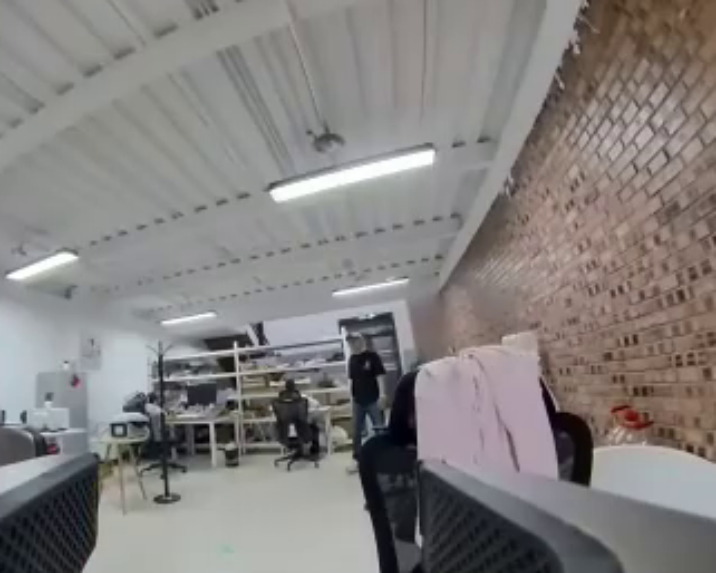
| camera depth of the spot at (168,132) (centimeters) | 200.0 |
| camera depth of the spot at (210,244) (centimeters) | 387.2 |
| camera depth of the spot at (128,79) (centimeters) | 134.0 |
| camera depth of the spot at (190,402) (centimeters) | 480.1 |
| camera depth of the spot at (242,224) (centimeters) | 356.8 |
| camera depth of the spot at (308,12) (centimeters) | 132.6 |
